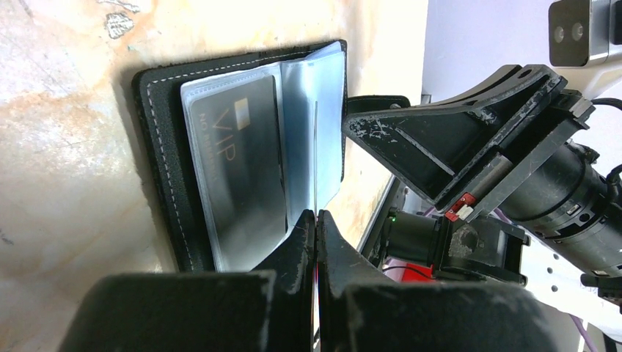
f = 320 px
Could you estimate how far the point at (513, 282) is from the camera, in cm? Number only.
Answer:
31.7
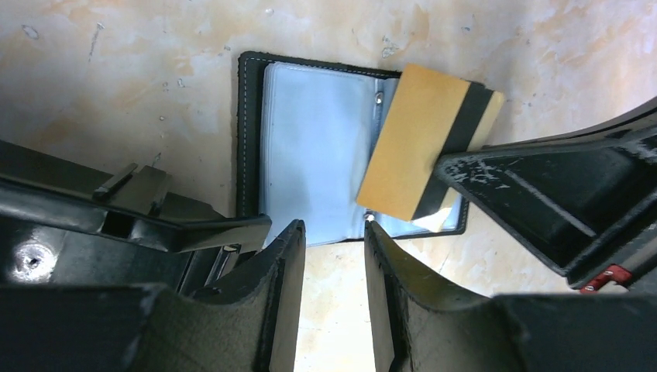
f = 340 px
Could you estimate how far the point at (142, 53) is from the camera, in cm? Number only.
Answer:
15.2
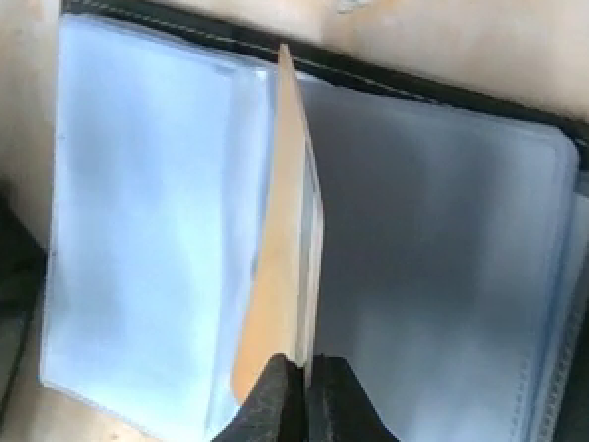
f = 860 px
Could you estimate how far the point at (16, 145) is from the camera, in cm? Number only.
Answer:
25.5
